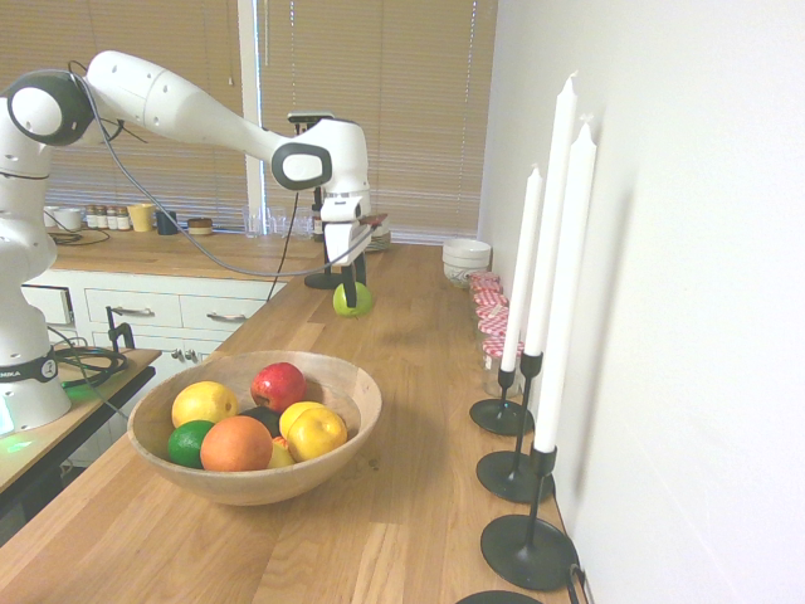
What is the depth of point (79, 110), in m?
0.782
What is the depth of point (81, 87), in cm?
78.0
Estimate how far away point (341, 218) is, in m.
0.873
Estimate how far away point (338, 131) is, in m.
0.871
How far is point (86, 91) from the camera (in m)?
0.786
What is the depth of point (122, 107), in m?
0.818
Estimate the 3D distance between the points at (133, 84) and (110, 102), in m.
0.054
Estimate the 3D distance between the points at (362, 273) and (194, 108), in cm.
42.8
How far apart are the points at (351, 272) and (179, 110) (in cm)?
40.0
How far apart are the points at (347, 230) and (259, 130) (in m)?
0.289
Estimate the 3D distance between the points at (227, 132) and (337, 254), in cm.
32.5
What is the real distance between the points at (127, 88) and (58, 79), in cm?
9.4
